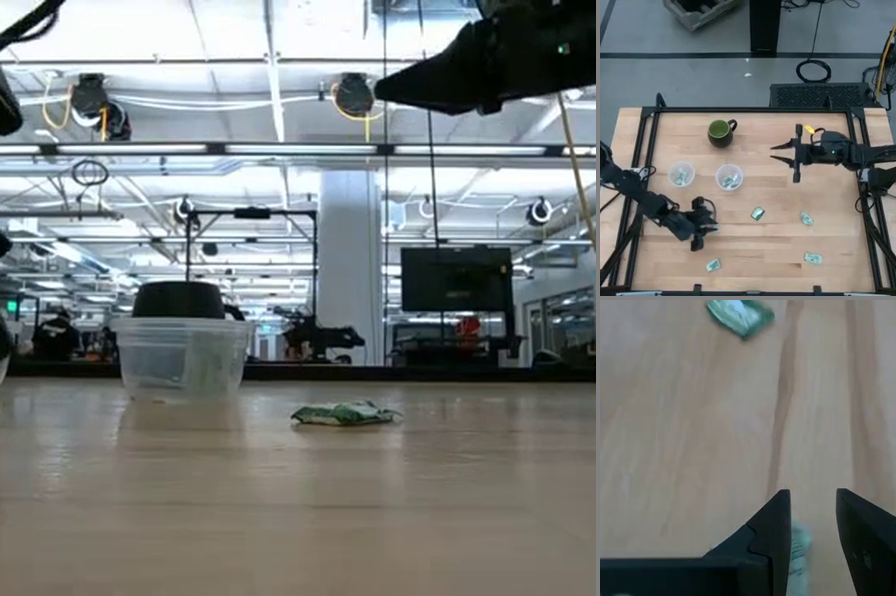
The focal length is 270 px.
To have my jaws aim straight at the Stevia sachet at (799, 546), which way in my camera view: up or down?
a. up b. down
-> b. down
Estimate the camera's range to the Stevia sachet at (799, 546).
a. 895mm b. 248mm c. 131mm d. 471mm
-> c. 131mm
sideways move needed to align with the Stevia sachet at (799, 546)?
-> left by 4mm
